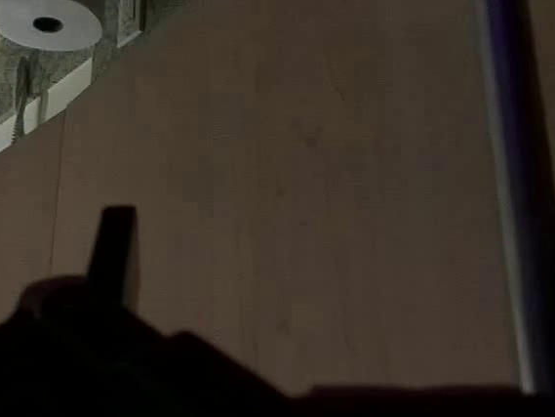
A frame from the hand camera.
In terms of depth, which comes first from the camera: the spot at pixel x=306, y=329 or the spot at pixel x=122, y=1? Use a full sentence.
Checking the spot at pixel x=306, y=329 against the spot at pixel x=122, y=1, the one with less depth is the spot at pixel x=306, y=329.
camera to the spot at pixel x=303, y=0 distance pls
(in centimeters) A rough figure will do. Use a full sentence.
The spot at pixel x=303, y=0 has a depth from the camera of 31 centimeters.
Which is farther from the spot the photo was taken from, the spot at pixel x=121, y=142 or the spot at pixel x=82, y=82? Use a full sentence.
Ranking the spot at pixel x=121, y=142 and the spot at pixel x=82, y=82 by depth, the farther comes out as the spot at pixel x=82, y=82.
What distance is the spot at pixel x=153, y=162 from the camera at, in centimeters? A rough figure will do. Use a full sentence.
In camera coordinates, the spot at pixel x=153, y=162 has a depth of 39 centimeters.
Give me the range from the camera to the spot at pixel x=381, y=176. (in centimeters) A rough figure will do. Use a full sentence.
Relative to the camera, the spot at pixel x=381, y=176 sits at a depth of 27 centimeters.
